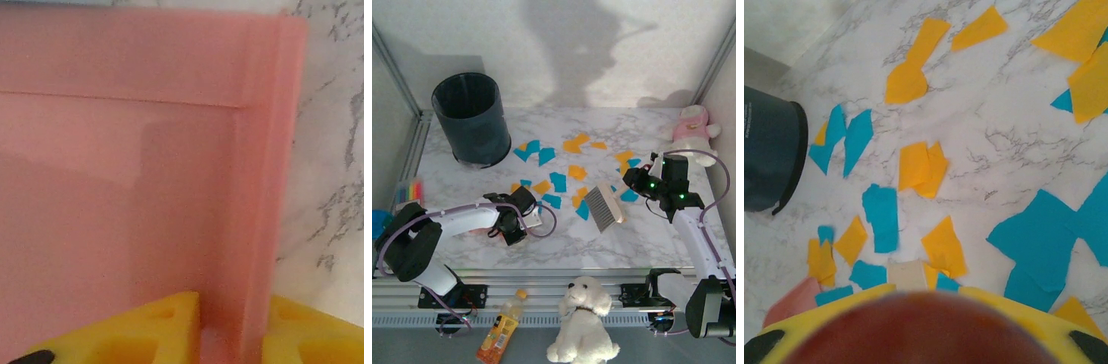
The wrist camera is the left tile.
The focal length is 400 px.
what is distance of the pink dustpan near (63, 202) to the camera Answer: 3.5 inches.
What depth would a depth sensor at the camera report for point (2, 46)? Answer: 3.0 inches.
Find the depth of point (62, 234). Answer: 3.6 inches.
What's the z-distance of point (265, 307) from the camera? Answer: 2.8 inches.
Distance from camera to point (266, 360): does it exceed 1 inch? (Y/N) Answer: Y.
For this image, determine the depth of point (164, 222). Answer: 3.4 inches.
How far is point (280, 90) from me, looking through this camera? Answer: 2.6 inches.
